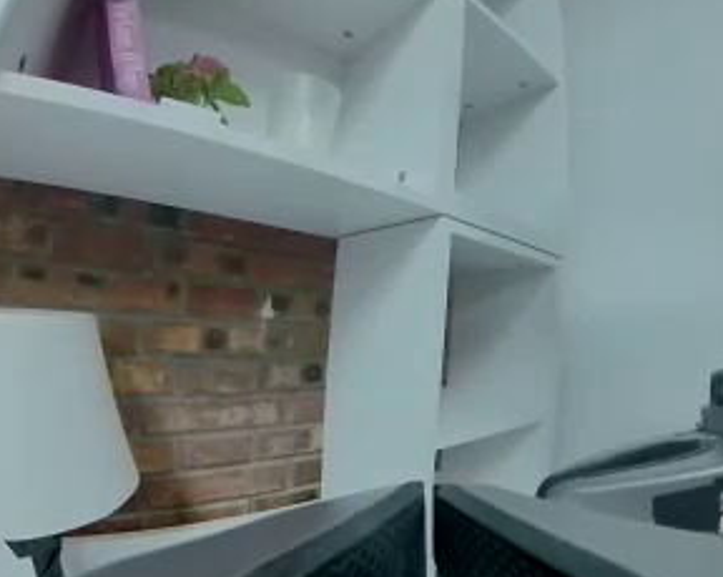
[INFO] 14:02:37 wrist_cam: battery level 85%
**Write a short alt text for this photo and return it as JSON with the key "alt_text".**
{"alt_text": "White shelves above a brick-patterned wall and a lamp, seen from a robot gripper's camera"}

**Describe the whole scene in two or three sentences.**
A white shelving unit stands against a wall, with a book, a small plant with a pinkish bloom and a pale cup-like container on its upper shelf. Below that shelf is a brick-patterned surface with a white lampshade in front of it. Dark gripper fingers reach in from the bottom edge, and part of a grey and black device shows at the right.

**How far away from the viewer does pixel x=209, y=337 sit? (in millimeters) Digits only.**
553

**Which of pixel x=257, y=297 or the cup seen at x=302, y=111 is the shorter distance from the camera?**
cup seen at x=302, y=111

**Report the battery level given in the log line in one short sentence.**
The battery level is 85%.

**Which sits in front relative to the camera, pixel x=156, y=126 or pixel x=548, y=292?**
pixel x=156, y=126

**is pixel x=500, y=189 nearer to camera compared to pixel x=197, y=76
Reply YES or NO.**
NO

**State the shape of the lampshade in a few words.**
A tapered cylinder, wider at the bottom.

